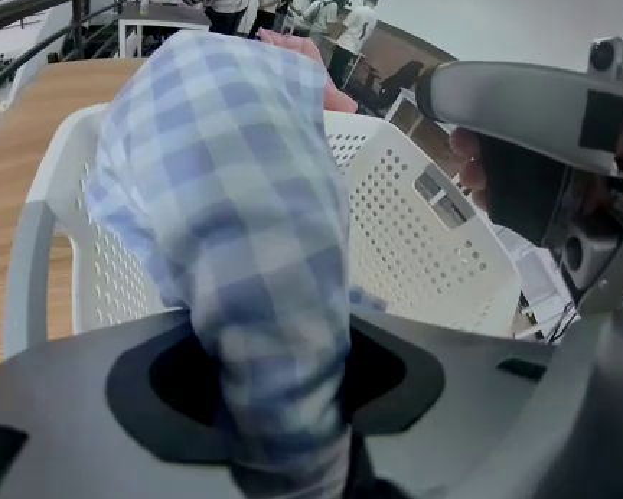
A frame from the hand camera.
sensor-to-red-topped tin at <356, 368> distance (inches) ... Not in frame
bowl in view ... No
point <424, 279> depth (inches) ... 11.0
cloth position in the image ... <218, 211>
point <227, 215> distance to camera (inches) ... 2.5
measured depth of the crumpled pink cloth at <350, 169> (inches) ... No crumpled pink cloth in this image
